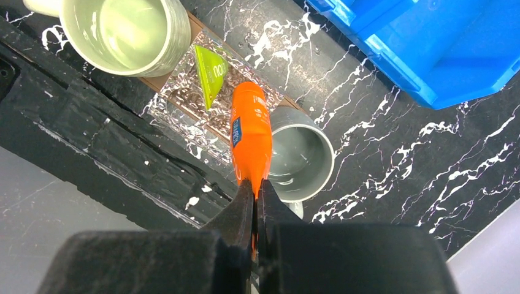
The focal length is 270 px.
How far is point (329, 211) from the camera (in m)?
0.446
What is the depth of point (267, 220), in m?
0.085
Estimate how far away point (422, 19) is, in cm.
36.1
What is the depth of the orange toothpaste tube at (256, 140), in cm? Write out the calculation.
Real span ≈ 2.6 cm
Opposite edges: (230, 140), (271, 140)
Span in pixels = 271 − 230 = 41 px
Distance = focal length × real span ÷ span in pixels = 270 × 2.6 ÷ 41 = 17.1 cm
